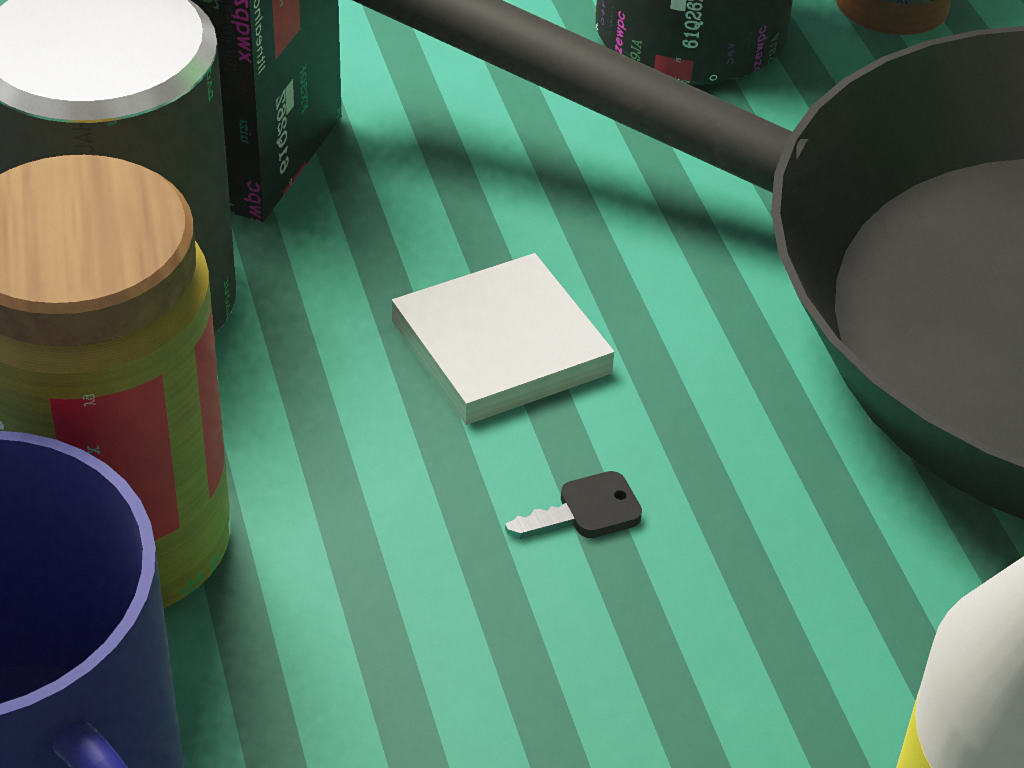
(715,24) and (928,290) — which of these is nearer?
(928,290)

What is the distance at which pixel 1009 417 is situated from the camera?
66.9cm

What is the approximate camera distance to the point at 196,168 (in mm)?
631

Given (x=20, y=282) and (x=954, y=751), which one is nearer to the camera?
(x=954, y=751)

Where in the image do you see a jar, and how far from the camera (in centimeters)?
[117, 344], 52.6 centimeters

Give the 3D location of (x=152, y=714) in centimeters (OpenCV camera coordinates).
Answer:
(-8.9, 8.2, 50.7)

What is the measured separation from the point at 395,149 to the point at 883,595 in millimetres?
261

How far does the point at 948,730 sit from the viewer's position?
428 millimetres

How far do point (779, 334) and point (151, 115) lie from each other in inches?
8.95

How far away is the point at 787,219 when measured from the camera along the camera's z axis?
26.78 inches

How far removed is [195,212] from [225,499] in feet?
0.315

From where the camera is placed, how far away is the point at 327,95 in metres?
0.755

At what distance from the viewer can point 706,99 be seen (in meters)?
0.708

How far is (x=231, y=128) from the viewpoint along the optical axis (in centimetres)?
70.5

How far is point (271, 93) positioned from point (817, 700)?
11.01 inches

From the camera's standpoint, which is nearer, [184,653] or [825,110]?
[184,653]

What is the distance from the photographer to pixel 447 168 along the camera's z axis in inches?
29.79

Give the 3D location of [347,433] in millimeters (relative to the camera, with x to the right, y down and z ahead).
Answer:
(-53, 16, 658)
